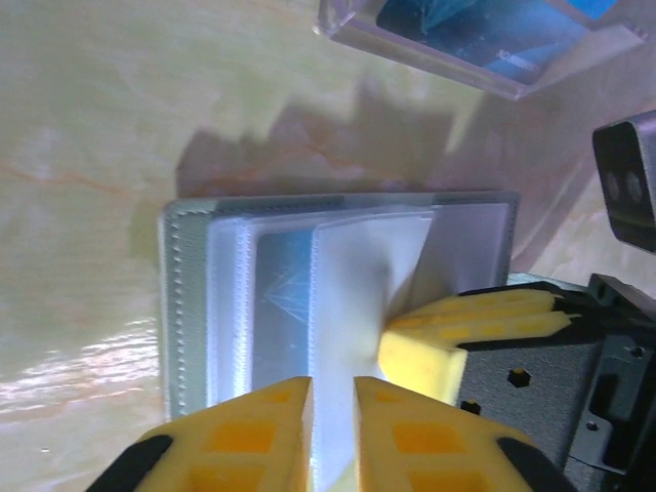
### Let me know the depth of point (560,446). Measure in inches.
4.5 in

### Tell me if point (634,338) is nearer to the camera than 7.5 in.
Yes

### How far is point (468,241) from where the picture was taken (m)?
0.179 m

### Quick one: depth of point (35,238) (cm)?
9.1 cm

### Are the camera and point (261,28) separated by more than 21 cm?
No

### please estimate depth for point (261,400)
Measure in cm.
7.7 cm

